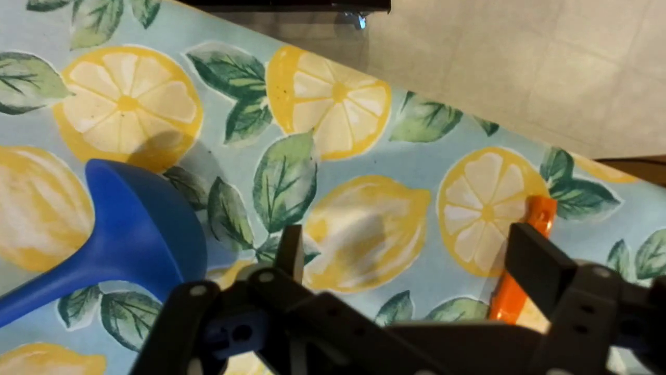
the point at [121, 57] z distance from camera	21 cm.
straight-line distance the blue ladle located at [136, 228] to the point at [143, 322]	6 cm.
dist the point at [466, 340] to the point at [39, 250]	24 cm.
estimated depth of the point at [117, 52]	21 cm.
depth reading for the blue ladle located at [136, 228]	20 cm.
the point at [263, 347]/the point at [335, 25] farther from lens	The point at [335, 25].
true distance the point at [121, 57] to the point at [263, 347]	18 cm.
